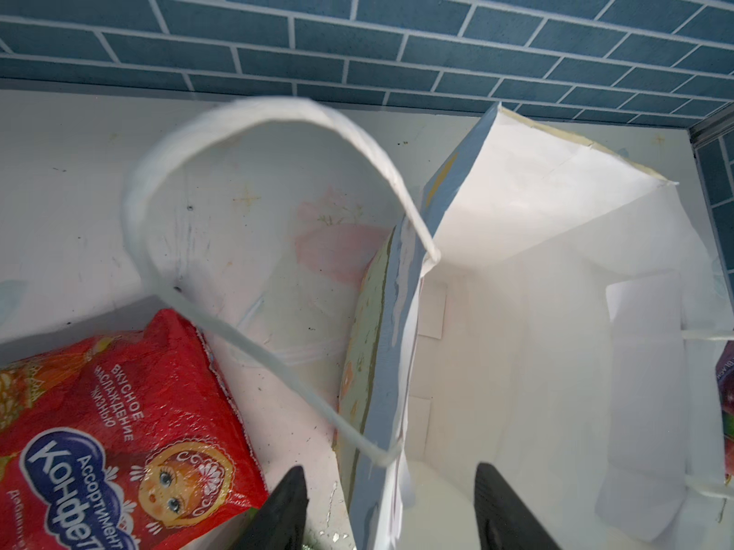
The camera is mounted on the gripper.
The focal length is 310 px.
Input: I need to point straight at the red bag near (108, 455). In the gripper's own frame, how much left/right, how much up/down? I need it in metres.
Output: left 0.228m / down 0.132m
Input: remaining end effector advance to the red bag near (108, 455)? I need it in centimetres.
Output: 10.5cm
